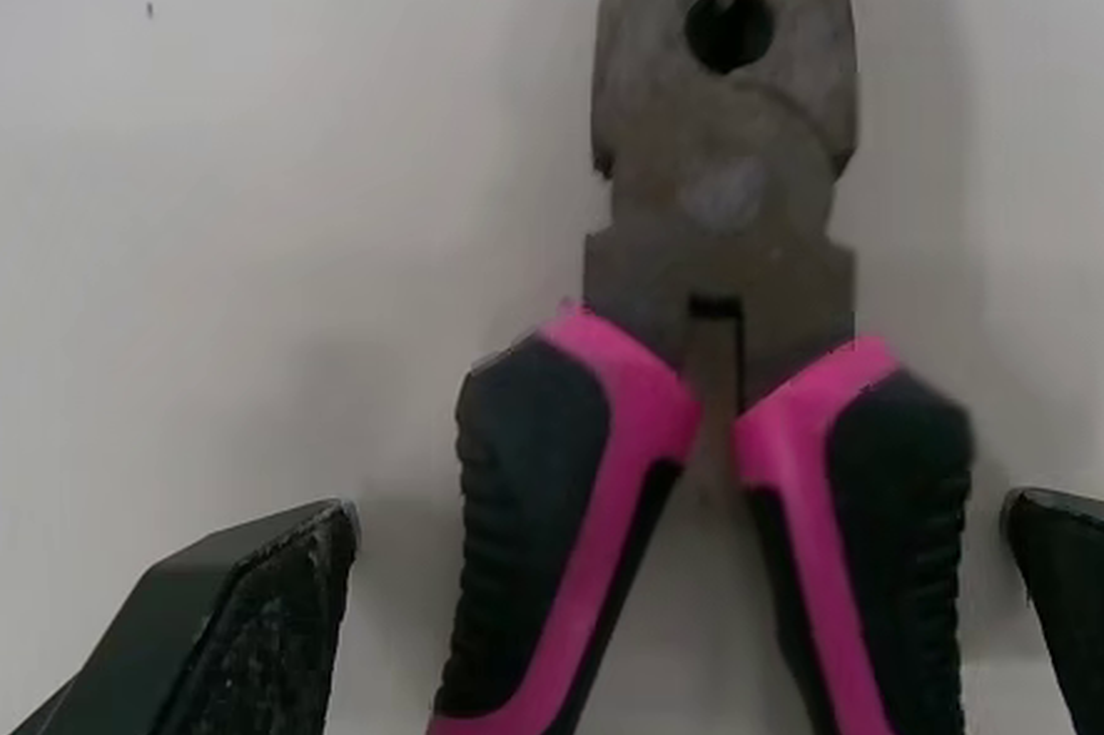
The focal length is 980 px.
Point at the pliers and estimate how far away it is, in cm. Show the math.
Pixel: (726, 43)
Opposite edges: (459, 431), (970, 431)
Apparent span = 970 - 459 = 511 px
Physical span: about 4.8 cm
Depth = focal length * physical span / apparent span = 980 * 4.8 / 511 = 9.2 cm
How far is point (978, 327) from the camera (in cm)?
11.2
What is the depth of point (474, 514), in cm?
9.1
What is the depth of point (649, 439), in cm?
9.1
